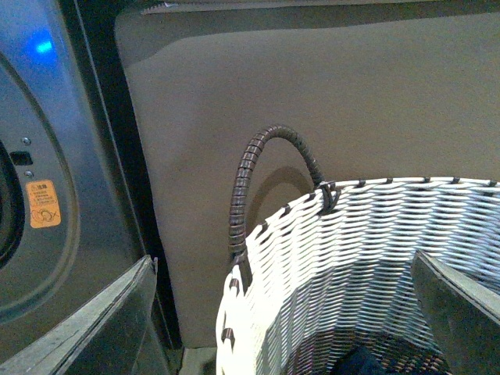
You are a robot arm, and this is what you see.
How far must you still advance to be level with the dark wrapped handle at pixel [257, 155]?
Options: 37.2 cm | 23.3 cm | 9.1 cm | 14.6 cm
14.6 cm
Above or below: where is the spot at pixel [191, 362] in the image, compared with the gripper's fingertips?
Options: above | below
below
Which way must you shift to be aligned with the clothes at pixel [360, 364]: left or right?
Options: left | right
right
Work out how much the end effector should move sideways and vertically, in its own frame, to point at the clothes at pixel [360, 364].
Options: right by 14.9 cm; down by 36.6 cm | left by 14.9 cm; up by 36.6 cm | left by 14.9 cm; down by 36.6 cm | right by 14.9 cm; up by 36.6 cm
right by 14.9 cm; down by 36.6 cm
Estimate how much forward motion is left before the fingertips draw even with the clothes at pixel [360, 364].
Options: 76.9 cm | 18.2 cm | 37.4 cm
18.2 cm
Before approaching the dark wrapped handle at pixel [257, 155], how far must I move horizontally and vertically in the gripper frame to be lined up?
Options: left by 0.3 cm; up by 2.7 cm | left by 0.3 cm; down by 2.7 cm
left by 0.3 cm; down by 2.7 cm
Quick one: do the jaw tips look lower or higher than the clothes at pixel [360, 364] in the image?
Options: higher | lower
higher
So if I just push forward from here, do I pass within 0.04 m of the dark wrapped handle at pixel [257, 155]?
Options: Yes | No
Yes
